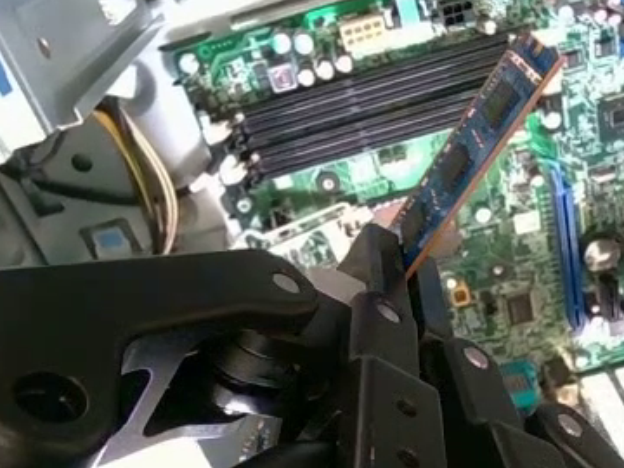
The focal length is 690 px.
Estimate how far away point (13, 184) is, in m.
0.340
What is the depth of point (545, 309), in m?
0.393
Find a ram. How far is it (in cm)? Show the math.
Pixel: (477, 137)
Edge pixels: (402, 255), (542, 45)
Apparent span = sqrt((542 - 402)^2 + (255 - 45)^2) = 252 px
Physical span ≈ 5.2 cm
Distance = focal length * physical span / apparent span = 690 * 5.2 / 252 = 14.2 cm
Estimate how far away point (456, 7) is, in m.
0.293
